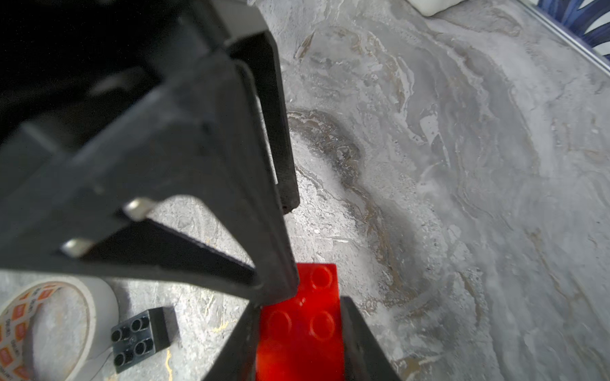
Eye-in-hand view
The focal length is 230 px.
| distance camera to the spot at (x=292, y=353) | 8.3 cm |
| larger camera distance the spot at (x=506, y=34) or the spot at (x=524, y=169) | the spot at (x=506, y=34) |
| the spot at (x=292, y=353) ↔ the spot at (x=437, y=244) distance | 18.4 cm |
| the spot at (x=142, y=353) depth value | 17.6 cm |
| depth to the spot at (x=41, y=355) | 19.7 cm |
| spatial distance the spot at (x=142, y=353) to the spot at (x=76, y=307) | 9.0 cm |
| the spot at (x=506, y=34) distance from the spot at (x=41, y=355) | 59.5 cm |
